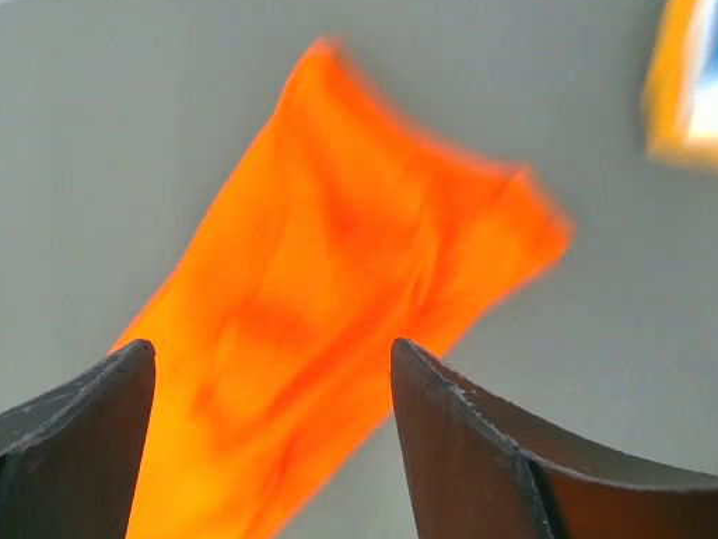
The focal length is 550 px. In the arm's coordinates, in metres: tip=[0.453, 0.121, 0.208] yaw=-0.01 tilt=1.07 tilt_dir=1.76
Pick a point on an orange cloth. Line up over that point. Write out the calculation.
Orange cloth: pixel (356, 233)
Where the gripper would land: (384, 358)
Error right in the image ≈ -0.012 m
Error up in the image ≈ 0.073 m
Image right, in the arm's axes = (cos(yaw), sin(yaw)) = (cos(-0.01), sin(-0.01)) = (1.000, -0.010)
Image up, in the arm's axes = (-sin(yaw), cos(yaw)) = (0.010, 1.000)
Move = error right × image right + error up × image up = -0.012 × (1.000, -0.010) + 0.073 × (0.010, 1.000) = (-0.011, 0.073) m
Target = tip + move = (0.453, 0.121) + (-0.011, 0.073) = (0.442, 0.194) m
Distance to move = √((-0.011)² + 0.073²) = 0.074 m
Already lined up (within 0.02 m)? 0.074 ≥ 0.02, so no
